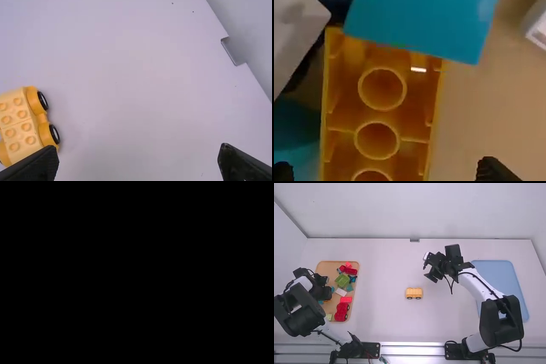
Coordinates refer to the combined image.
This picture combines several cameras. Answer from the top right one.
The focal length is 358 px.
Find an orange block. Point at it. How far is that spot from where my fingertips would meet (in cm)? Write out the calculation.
Where the fingertips would meet: at (386, 179), depth ≈ 9.5 cm
Orange block: at (376, 140), depth ≈ 10.5 cm
Forward = object depth - fingertip depth = 10.5 - 9.5 = 1.0 cm
Right of the fingertips ≈ -0.3 cm
Down from the fingertips ≈ -0.8 cm
Straight-line distance = √(forward² + right² + down²) = √(1.0² + (-0.3)² + (-0.8)²) = 1.3 cm
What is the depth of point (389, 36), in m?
0.080
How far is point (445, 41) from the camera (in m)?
0.079
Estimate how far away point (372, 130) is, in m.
0.107
